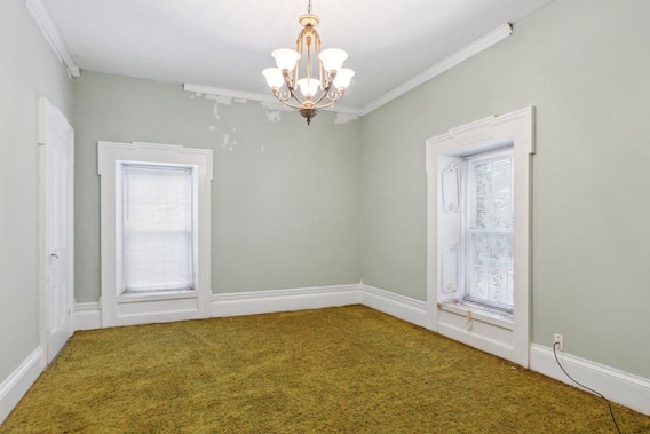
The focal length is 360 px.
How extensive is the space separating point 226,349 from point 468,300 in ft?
7.95

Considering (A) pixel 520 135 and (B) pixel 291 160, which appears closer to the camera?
(A) pixel 520 135

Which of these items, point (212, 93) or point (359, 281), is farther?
point (359, 281)

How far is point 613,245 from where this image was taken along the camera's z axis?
233cm

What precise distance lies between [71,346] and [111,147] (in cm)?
201

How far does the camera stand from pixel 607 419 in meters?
2.07

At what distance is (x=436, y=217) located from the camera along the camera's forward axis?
12.3ft

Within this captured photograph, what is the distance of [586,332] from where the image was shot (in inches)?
96.8

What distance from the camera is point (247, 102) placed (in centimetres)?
450

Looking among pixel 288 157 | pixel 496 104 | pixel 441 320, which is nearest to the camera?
pixel 496 104

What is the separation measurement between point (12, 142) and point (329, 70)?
1985 millimetres

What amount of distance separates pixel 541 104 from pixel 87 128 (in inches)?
166

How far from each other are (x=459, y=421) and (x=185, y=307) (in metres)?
3.14

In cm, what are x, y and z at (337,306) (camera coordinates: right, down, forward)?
(16, 119, 485)

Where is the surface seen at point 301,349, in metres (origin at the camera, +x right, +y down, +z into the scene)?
(-0.21, 1.17, 3.17)

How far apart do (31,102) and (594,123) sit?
12.5ft

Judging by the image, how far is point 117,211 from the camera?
12.7ft

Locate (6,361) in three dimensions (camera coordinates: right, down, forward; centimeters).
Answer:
(-187, 84, 205)

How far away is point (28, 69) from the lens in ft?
8.14

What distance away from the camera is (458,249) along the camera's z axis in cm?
381

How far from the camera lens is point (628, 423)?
2032 millimetres

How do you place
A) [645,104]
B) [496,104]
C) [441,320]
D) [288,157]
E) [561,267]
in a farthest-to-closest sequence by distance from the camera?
[288,157] > [441,320] > [496,104] > [561,267] > [645,104]

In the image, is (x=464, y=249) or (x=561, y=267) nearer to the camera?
(x=561, y=267)
